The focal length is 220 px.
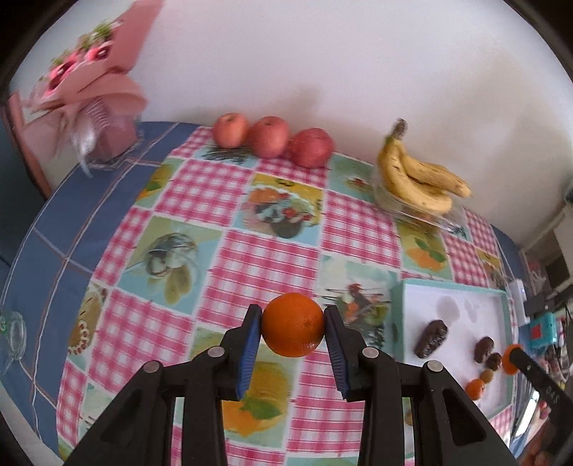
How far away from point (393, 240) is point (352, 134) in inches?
9.32

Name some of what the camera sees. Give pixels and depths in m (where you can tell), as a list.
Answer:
- clear glass (11, 337)
- desk (229, 200): 0.305 m

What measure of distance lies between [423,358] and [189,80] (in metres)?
0.65

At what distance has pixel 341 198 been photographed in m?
0.35

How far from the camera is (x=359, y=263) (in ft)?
0.95

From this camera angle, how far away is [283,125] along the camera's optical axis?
0.34 metres

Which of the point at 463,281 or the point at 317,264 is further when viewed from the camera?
the point at 463,281

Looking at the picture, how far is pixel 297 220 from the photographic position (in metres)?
0.31

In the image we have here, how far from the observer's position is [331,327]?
0.10 metres

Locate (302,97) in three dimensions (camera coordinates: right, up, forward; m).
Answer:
(0.023, 0.299, 0.349)

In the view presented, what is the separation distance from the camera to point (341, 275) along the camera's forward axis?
27.8 cm

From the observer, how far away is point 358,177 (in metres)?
0.40

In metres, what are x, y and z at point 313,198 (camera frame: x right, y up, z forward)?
(0.036, 0.085, 0.337)

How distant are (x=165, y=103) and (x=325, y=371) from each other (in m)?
0.61

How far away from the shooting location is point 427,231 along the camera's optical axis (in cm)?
35.1

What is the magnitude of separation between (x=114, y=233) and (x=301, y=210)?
0.29 m

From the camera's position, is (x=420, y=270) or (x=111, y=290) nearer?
(x=111, y=290)
